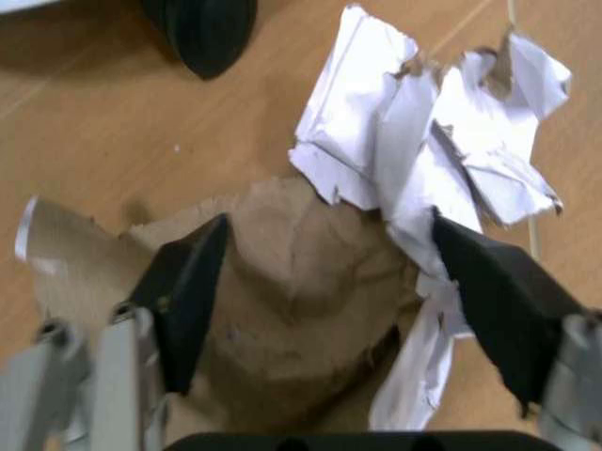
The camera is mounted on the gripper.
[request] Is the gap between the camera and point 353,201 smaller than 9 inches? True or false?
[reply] true
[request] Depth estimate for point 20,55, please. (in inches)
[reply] 7.3 inches
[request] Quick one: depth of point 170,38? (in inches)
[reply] 5.9 inches
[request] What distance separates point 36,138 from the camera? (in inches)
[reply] 6.7 inches
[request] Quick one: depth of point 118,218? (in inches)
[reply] 6.0 inches
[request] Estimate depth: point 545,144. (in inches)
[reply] 5.7 inches
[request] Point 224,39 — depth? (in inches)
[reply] 6.4 inches
